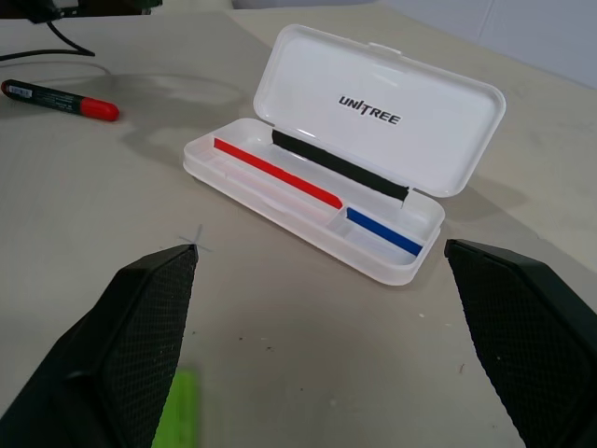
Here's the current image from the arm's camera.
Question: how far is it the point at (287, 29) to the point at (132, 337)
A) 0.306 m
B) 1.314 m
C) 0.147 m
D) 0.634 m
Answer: A) 0.306 m

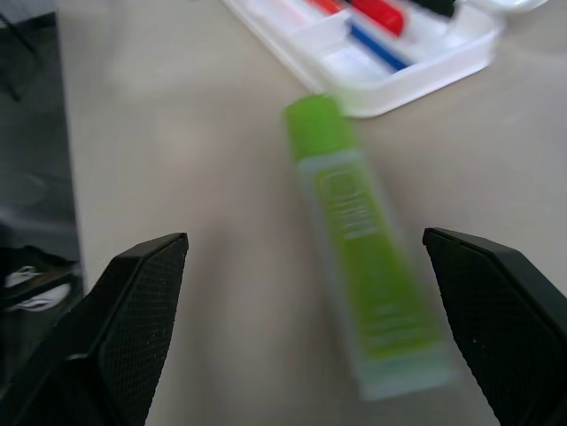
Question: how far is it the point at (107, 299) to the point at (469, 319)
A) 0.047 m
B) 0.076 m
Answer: B) 0.076 m

